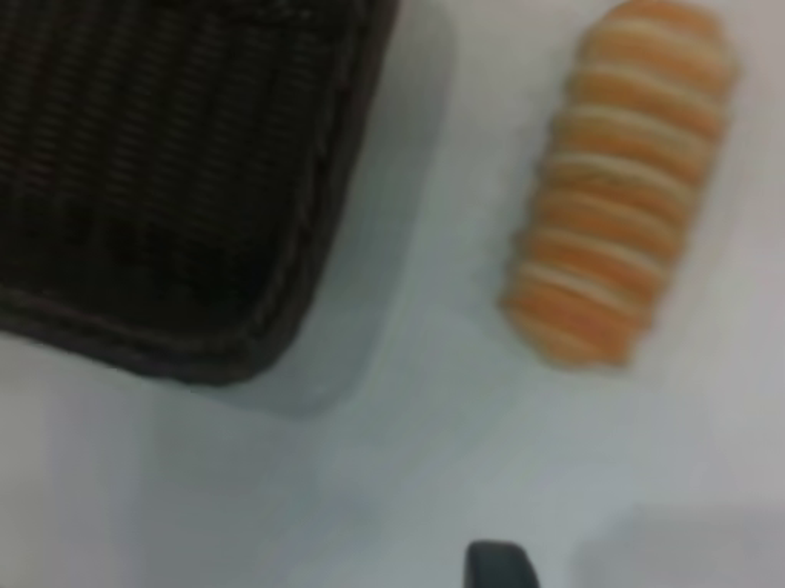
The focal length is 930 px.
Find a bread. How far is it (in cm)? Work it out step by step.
Pixel: (622, 184)
Opposite edges: (544, 156), (696, 209)
Span in the image = sqrt((696 - 544)**2 + (209 - 156)**2) = 161 px
True span ~ 5.9 cm
Depth = focal length * true span / span in the image = 930 * 5.9 / 161 = 34.1 cm
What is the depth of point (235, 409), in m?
0.409
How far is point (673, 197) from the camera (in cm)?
34.2
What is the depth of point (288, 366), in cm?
40.6
